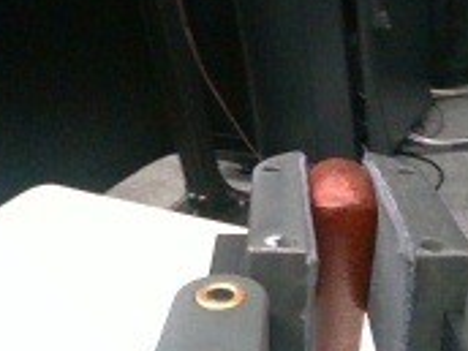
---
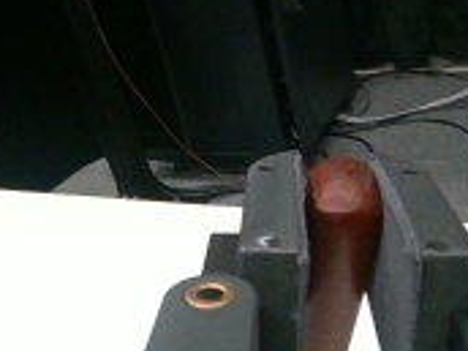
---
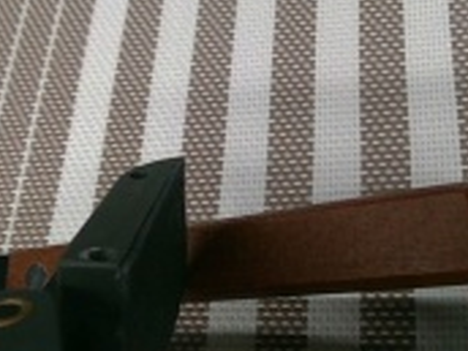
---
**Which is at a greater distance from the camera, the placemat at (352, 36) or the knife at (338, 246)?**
placemat

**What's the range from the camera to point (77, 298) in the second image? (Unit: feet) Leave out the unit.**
1.4

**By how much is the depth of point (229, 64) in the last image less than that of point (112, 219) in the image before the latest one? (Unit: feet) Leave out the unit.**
1.2

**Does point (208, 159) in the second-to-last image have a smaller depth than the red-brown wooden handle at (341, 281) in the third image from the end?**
Nope.

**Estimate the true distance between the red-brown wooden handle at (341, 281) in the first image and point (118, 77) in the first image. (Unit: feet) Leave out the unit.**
5.0

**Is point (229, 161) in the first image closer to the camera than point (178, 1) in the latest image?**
Nope.

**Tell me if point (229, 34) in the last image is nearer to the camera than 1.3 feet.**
Yep.

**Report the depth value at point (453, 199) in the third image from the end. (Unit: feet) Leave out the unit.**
5.6

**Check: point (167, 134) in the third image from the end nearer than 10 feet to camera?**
Yep.

